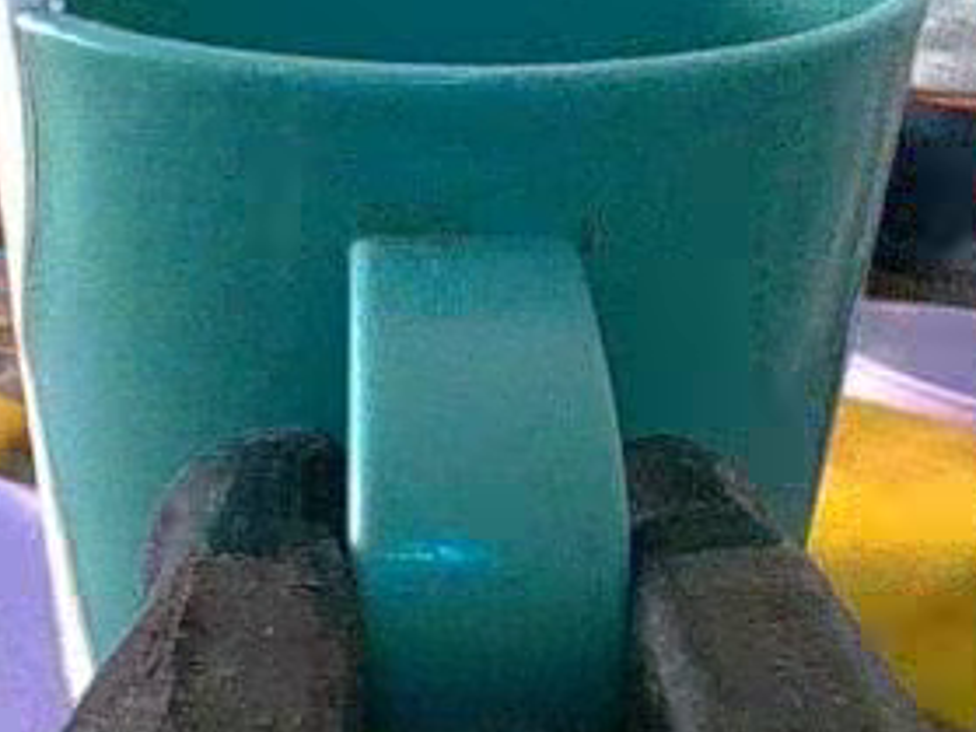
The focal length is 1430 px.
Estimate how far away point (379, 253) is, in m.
0.091
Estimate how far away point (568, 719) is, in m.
0.071
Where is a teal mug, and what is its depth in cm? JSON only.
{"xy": [484, 183], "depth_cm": 9.1}
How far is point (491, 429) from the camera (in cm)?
7.6
